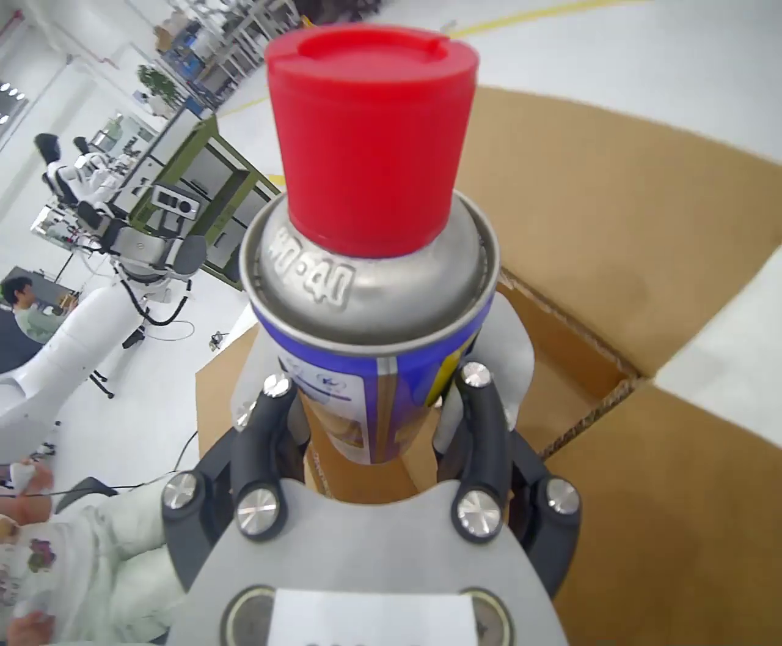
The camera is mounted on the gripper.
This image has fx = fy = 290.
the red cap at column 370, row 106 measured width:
3.2 cm
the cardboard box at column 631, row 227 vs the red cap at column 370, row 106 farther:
The cardboard box
